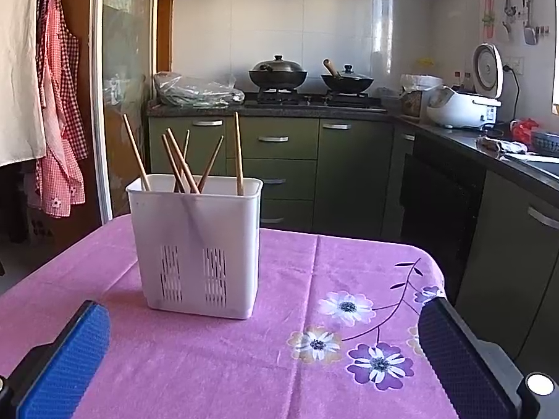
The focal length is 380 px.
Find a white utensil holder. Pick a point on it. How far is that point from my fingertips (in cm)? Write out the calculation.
Where the fingertips would meet: pixel (262, 306), depth ≈ 12.9 cm
White utensil holder: pixel (196, 243), depth ≈ 40.4 cm
Ahead = object depth - fingertip depth = 40.4 - 12.9 = 27.5 cm
Right of the fingertips ≈ -6.9 cm
Down from the fingertips ≈ 0.9 cm
Total distance = √(ahead² + right² + down²) = √(27.5² + (-6.9)² + 0.9²) = 28.4 cm
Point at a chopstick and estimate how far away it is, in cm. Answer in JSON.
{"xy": [147, 190], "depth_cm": 39.0}
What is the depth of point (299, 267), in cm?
55.8
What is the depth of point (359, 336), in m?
0.407
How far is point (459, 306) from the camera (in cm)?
117.3
